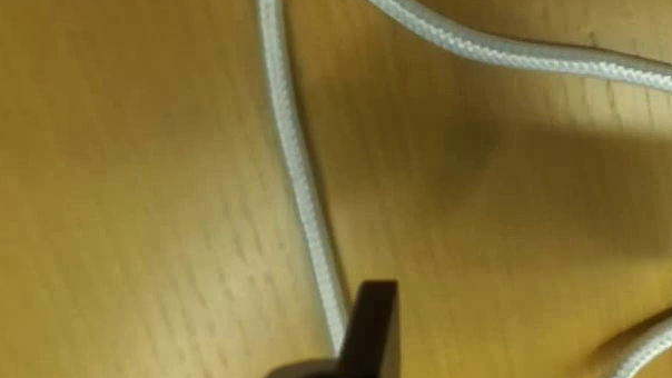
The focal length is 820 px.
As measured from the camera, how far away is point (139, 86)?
19.8cm

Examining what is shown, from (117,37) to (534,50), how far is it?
3.73 inches

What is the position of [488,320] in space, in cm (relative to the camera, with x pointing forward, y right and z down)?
(20.4, 3.9, 3.4)

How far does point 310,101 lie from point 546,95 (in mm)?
55

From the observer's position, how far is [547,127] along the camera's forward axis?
0.190 metres

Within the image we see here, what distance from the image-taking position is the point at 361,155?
0.645 ft

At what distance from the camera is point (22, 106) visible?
203 millimetres

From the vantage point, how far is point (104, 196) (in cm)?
20.7

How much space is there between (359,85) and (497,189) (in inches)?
1.64

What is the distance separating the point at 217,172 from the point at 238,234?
16 mm

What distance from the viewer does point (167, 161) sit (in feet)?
0.665

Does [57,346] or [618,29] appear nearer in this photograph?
[618,29]

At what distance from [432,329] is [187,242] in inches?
2.53

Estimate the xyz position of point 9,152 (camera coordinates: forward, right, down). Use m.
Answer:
(0.206, -0.075, -0.008)

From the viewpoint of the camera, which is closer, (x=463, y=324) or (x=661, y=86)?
(x=661, y=86)

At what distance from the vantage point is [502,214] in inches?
7.75

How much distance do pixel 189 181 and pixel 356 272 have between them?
46mm

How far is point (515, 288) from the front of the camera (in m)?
0.202

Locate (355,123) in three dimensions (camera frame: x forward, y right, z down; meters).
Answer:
(0.195, 0.005, -0.015)

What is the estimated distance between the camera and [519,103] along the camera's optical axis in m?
0.189

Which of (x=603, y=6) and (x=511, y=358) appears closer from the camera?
(x=603, y=6)
